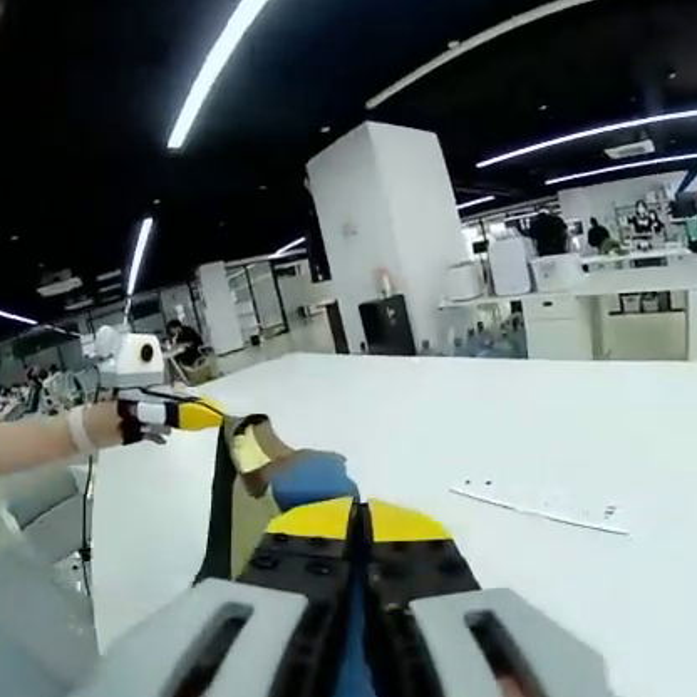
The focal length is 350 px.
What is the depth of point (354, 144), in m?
2.894
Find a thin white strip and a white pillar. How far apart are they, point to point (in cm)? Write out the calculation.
Thin white strip: at (441, 59), depth: about 198.8 cm
White pillar: at (381, 190), depth: about 282.1 cm
Offset in the image plane: about 92.8 cm
Depth offset = 282.1 - 198.8 = 83.3 cm
Total distance = sqrt(offset in the image plane^2 + depth offset^2) = sqrt(92.8^2 + 83.3^2) = 124.7 cm
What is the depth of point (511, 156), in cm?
422.8
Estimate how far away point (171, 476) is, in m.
0.714
